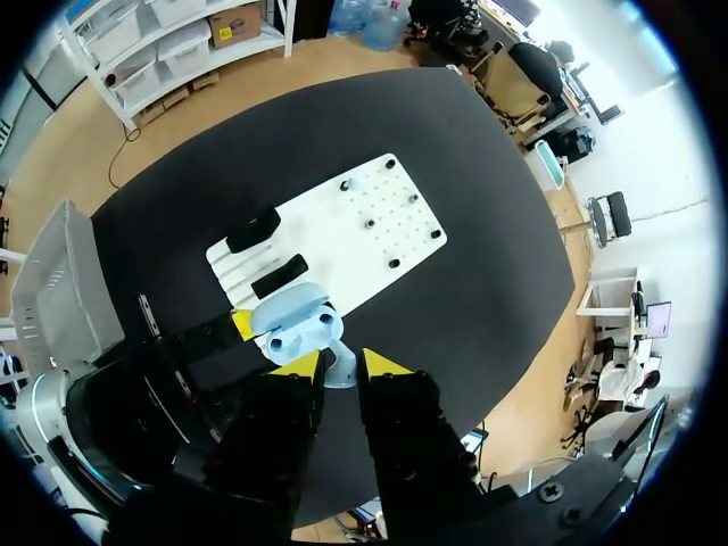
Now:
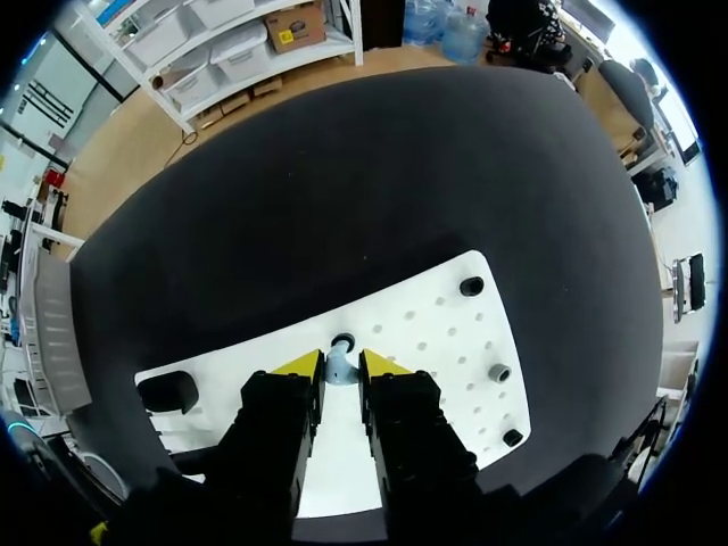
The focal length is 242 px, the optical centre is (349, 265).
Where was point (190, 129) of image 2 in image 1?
[133, 125]
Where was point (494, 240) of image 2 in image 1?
[400, 152]
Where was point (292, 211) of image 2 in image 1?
[311, 144]
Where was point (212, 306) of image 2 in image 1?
[274, 188]
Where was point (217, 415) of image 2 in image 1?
[285, 244]
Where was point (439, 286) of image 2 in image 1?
[380, 167]
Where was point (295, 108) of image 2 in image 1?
[299, 98]
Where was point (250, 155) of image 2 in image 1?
[281, 120]
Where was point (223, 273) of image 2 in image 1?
[279, 172]
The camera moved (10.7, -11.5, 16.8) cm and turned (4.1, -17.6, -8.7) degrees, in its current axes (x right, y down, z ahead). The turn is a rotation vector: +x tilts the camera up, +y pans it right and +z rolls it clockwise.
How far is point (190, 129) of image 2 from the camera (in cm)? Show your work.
In image 1: (133, 125)
Lens distortion: too large to triangulate
Depth ≈ 106.9 cm
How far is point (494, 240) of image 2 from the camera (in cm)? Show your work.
In image 1: (400, 152)
Lens distortion: too large to triangulate
Depth ≈ 14.2 cm
